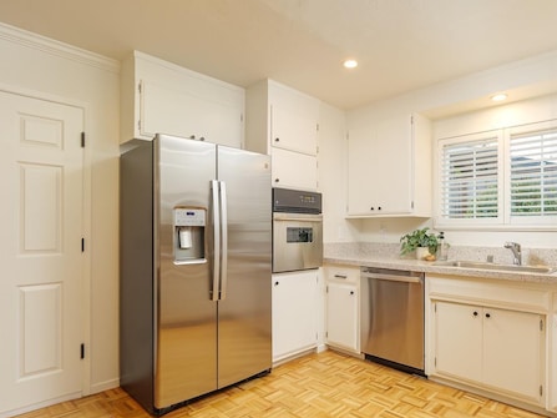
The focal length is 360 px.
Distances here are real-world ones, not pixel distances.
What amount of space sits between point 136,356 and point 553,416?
2.77 m

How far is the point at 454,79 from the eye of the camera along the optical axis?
293 centimetres

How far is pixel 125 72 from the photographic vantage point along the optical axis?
2872 mm

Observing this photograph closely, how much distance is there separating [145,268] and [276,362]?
1387 millimetres

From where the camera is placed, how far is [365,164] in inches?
140

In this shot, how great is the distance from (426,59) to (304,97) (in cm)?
118

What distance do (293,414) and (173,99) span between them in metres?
2.43

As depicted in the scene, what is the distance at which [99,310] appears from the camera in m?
2.77

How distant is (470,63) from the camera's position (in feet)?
8.66

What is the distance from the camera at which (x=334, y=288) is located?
334cm

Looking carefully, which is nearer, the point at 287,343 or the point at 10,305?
the point at 10,305

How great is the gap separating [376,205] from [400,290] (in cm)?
94

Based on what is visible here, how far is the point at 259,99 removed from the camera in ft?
10.6

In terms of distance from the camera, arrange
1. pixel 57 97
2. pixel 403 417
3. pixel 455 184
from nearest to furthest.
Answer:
1. pixel 403 417
2. pixel 57 97
3. pixel 455 184

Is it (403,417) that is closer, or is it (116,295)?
(403,417)

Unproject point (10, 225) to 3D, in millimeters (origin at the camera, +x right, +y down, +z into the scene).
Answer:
(-1684, 111, 2496)

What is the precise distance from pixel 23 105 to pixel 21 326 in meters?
1.43

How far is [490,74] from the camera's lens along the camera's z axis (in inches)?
107

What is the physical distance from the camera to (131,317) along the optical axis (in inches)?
104

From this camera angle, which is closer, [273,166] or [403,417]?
[403,417]

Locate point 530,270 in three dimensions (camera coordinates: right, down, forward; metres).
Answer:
(1.91, 0.46, 2.49)

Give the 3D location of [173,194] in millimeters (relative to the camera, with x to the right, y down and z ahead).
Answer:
(-660, -91, 2418)

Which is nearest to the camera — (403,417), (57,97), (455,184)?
(403,417)
